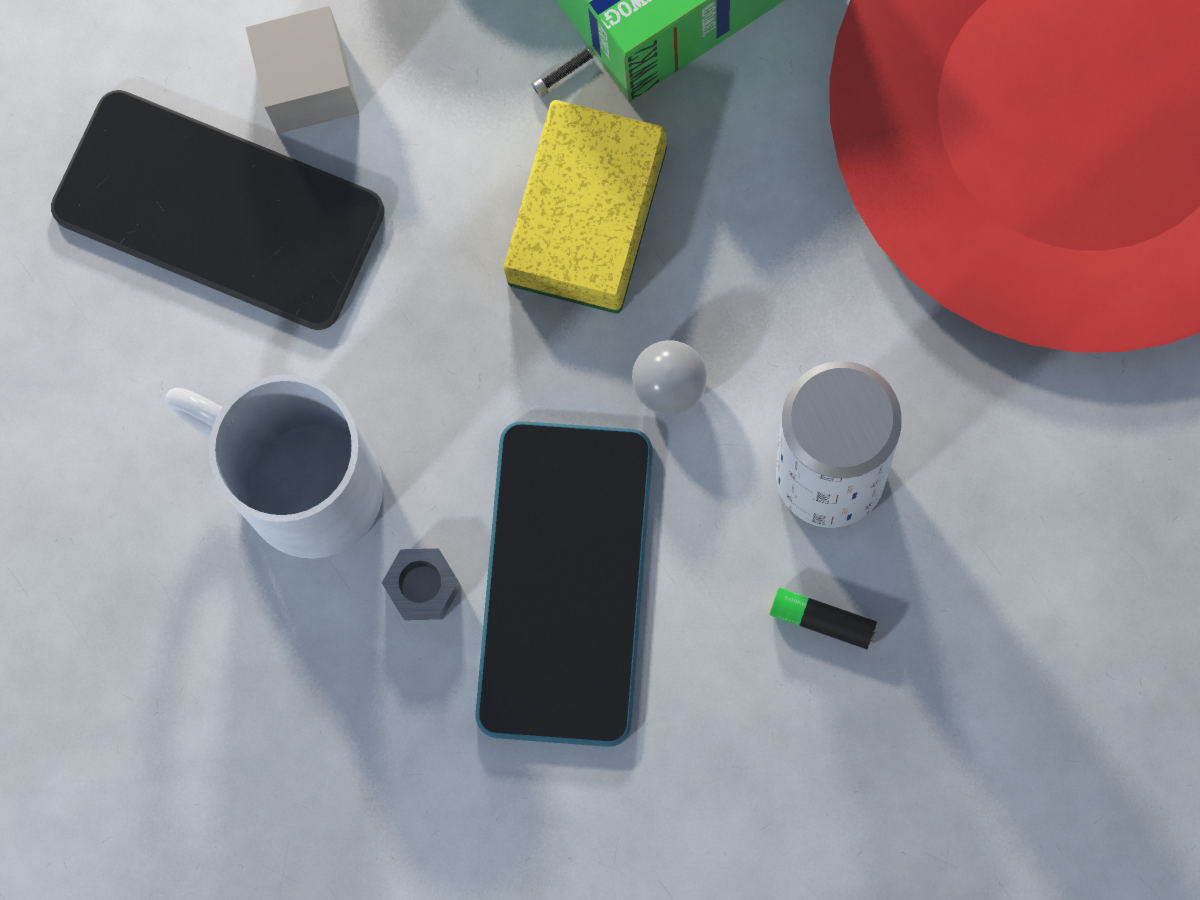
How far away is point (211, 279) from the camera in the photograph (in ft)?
4.714

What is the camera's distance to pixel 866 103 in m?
1.437

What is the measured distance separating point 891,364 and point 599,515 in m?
0.162

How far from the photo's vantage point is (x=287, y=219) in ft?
4.729

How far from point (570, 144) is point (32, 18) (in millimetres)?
288

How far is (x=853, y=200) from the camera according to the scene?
1424mm

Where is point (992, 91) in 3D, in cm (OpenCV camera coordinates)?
(19.5, -17.8, 144.5)

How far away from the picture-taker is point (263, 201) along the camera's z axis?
1.444 m

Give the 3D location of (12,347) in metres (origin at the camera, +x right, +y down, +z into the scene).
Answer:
(-0.292, -0.051, 1.442)

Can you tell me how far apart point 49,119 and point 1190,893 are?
2.223ft

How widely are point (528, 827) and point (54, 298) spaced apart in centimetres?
35.4

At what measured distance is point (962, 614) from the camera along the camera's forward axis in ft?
4.583

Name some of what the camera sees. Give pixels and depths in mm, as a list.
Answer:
- battery (823,618): 1385 mm
- can (836,443): 1280 mm

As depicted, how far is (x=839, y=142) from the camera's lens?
1.430 m

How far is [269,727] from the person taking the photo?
1.399 metres
